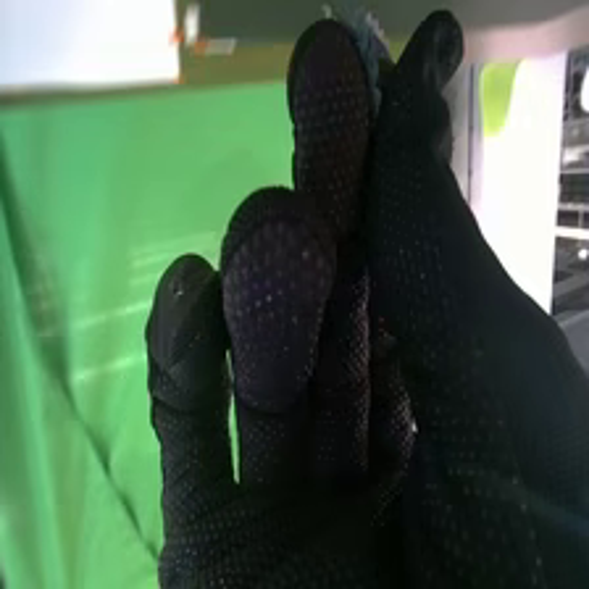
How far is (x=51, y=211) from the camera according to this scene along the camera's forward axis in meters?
0.995

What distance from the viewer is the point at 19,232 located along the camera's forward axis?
38.50 inches

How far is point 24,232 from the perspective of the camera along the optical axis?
98.2 cm

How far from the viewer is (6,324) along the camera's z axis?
0.989m

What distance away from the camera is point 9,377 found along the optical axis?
1.004 m

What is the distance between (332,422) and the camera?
3.57 inches

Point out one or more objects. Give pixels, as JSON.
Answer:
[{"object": "fuzzy blue-grey tuft", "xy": [374, 51]}]

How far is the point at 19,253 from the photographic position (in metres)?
0.983

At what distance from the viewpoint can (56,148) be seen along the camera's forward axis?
3.151ft
